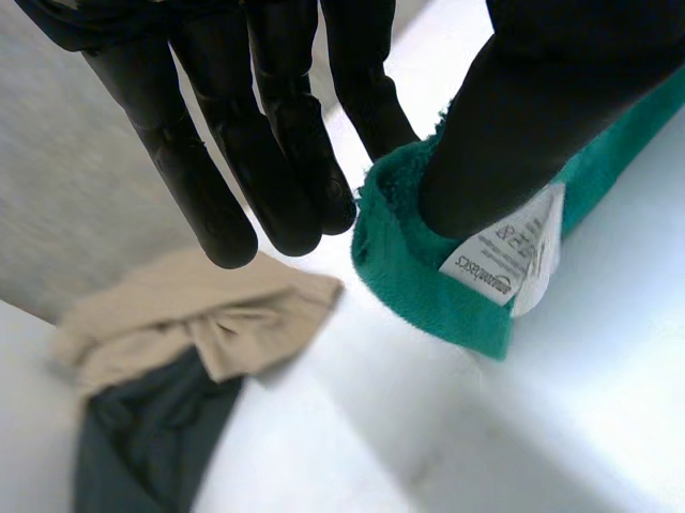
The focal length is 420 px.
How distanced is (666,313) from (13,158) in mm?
743

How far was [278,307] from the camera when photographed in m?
0.42

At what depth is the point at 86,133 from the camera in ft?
1.98

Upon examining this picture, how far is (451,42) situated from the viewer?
0.62m

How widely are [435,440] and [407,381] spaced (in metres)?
0.05

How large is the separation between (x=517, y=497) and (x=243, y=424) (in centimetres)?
26.1

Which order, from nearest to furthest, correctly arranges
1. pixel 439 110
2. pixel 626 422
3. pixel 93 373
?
pixel 626 422 < pixel 93 373 < pixel 439 110

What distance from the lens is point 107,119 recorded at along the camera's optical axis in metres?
0.61

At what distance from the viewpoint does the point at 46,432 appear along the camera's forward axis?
1.564 feet

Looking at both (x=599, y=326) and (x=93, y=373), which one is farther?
(x=93, y=373)

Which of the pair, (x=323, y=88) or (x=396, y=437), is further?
(x=323, y=88)

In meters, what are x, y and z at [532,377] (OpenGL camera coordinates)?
(0.120, -0.075, -0.265)

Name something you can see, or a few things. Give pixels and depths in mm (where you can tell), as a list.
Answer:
- dark garment (149, 438): 383 mm
- white label (508, 258)

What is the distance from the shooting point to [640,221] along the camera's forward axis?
0.28 meters

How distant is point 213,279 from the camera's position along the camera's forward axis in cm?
43.8

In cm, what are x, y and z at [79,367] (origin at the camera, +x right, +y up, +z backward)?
(-32.5, -13.2, -51.2)

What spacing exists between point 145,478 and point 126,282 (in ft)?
0.69

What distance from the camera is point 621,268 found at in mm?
269
